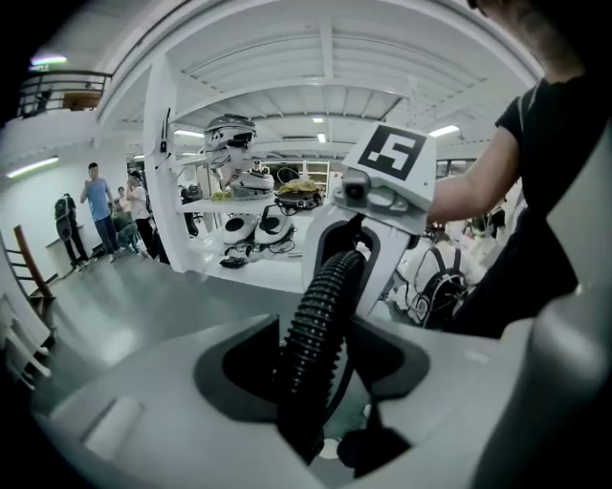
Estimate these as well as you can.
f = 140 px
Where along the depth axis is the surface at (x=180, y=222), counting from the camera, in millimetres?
That's 1210 mm.
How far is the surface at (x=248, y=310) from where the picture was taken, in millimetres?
About 1036 mm from the camera.
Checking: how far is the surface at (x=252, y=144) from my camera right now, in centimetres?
Its depth is about 82.1 cm.
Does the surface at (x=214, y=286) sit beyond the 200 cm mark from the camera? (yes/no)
No.
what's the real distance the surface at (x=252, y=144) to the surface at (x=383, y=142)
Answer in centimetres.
Approximately 101.4 cm.
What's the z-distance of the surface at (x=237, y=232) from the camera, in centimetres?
I'd say 120.1 cm.
